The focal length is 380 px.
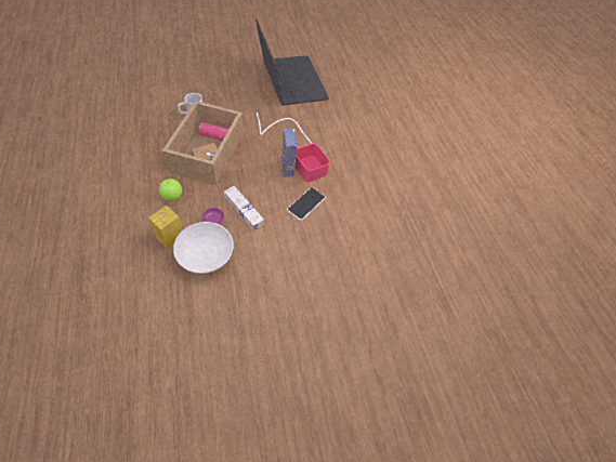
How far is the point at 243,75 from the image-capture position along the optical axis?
1.856m

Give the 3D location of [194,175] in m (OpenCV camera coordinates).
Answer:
(-0.439, -0.213, 1.454)

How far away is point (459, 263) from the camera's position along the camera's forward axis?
1.396 m

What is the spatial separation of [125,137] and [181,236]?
591 mm

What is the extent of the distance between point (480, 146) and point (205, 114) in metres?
1.223

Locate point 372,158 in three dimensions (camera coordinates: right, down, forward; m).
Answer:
(0.276, -0.311, 1.638)

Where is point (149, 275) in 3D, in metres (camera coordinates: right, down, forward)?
(-0.522, 0.146, 1.239)

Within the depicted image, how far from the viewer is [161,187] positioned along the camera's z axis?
4.447 feet

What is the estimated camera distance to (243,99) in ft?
5.777

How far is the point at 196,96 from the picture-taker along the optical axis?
1.629 meters

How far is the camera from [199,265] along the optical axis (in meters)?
1.272

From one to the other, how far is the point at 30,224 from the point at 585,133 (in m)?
2.407

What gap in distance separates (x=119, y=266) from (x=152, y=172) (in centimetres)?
41.6

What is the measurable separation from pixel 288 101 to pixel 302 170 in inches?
17.87

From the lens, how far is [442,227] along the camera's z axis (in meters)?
1.476

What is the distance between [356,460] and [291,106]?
1418 millimetres

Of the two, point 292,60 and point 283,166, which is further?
point 292,60

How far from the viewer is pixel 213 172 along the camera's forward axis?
1.407m

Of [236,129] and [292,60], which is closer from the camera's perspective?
[236,129]

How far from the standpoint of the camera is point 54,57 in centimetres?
178.4
